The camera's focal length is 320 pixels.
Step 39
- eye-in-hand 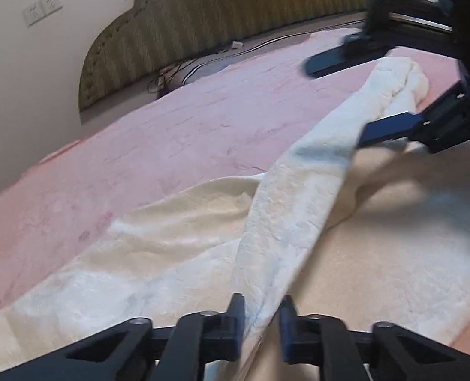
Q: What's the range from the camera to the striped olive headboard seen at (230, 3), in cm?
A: 146.2
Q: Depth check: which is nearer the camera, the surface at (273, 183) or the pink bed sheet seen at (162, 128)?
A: surface at (273, 183)
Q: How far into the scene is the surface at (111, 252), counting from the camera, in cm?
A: 24.7
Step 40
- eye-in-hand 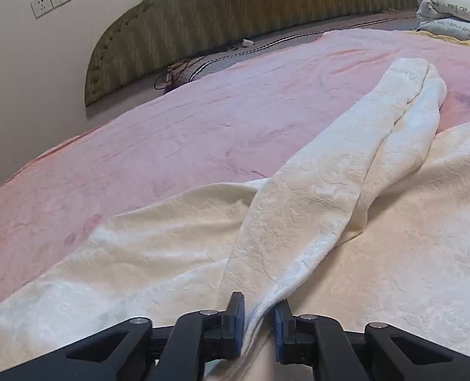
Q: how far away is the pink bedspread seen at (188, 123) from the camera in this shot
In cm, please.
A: 49.3
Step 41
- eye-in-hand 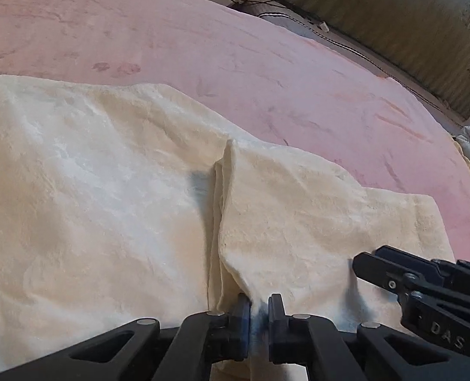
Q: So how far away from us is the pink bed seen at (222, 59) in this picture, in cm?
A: 42.0
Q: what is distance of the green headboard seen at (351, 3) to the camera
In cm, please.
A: 136.3
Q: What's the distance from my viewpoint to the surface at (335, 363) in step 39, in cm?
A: 6.7
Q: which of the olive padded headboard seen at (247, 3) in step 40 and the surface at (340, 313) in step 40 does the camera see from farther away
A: olive padded headboard seen at (247, 3) in step 40
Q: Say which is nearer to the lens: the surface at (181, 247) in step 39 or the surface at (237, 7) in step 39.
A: surface at (181, 247) in step 39
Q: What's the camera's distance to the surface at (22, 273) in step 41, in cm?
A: 12.0
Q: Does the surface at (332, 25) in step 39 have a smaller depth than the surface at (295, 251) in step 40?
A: No
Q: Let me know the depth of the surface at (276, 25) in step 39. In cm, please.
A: 162.4
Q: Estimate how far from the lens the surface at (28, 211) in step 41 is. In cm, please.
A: 13.8
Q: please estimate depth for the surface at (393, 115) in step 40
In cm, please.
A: 24.9
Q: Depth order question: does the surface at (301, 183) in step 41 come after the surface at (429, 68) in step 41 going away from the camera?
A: No
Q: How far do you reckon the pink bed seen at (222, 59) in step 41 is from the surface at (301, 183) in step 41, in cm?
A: 28.2
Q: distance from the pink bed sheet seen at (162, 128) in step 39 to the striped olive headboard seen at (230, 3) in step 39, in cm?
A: 126.1
